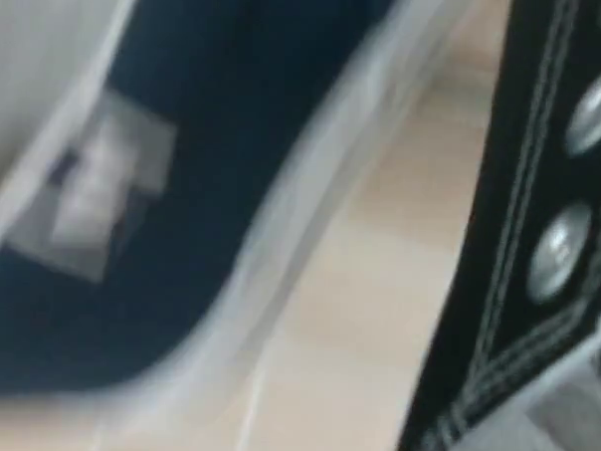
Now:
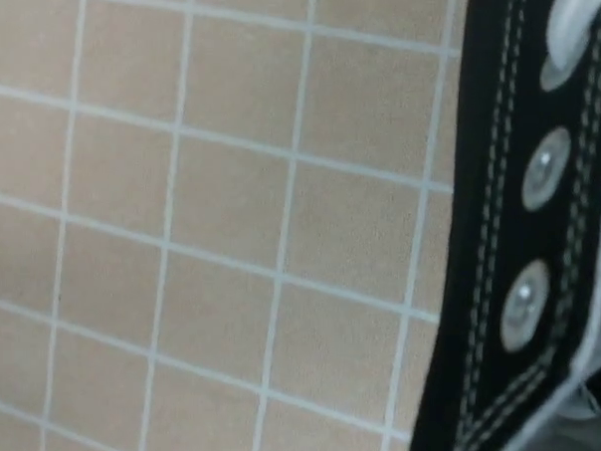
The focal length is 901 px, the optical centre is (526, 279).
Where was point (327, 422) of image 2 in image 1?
out of view
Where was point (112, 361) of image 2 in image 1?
out of view
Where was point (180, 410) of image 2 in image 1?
out of view
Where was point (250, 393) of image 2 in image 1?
out of view
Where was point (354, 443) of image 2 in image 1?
out of view
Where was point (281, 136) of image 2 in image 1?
out of view
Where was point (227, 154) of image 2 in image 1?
out of view
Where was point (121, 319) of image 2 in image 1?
out of view
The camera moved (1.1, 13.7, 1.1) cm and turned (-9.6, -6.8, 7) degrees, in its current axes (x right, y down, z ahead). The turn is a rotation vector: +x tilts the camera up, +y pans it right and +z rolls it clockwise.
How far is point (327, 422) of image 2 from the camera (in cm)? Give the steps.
Same point in image 1: out of view, so can't triangulate
Depth by eye ≈ 29.9 cm
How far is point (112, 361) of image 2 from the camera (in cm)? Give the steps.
Same point in image 1: out of view, so can't triangulate
Depth by eye ≈ 33.5 cm
